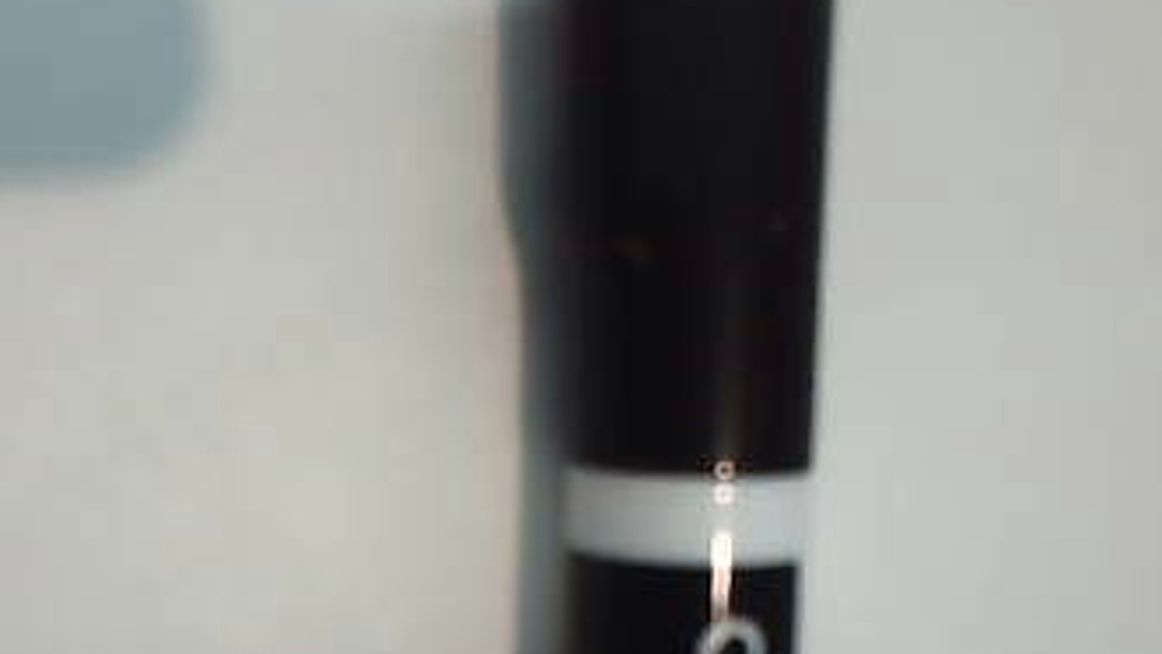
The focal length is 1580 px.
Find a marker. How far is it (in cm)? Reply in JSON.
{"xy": [698, 12], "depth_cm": 8.0}
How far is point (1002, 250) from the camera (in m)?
0.114
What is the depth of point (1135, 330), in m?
0.122
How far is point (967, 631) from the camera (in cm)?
11.8
